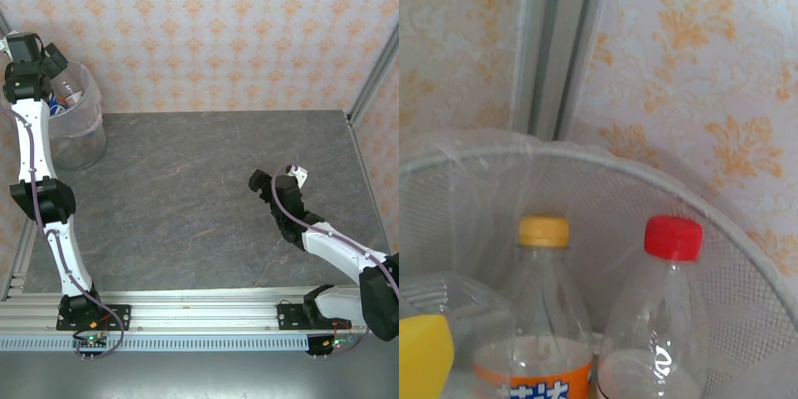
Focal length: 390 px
Q: Calculate the tool-frame translation, excluding approach, that aligns the gripper with the bin at 770,348. No need to be exact. Answer in a sentence.
A: For the TCP to aim directly at the bin at 770,348, the required in-plane correction is 3 in right and 4 in down.
Q: Give the horizontal offset in the image from the fingertips to the metal frame post at 561,44. No need to be exact. Answer in a sentence.
A: I need to move sideways to line up with the metal frame post at 561,44, and the move is 2 in left.
Q: you're the gripper. is the red cap at 660,348 less than 3.2 in from your fingertips? (Y/N)
A: N
